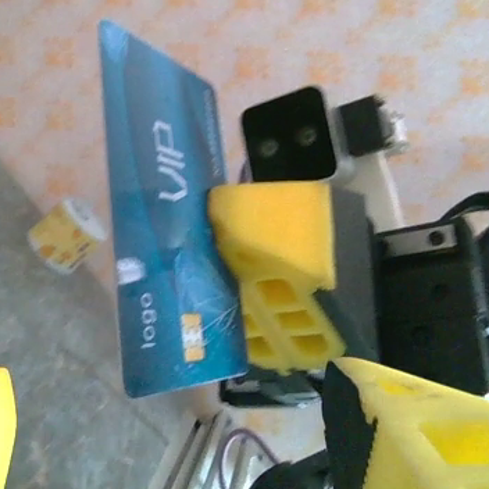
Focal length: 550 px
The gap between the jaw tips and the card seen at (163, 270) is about thirty-nine millimetres.
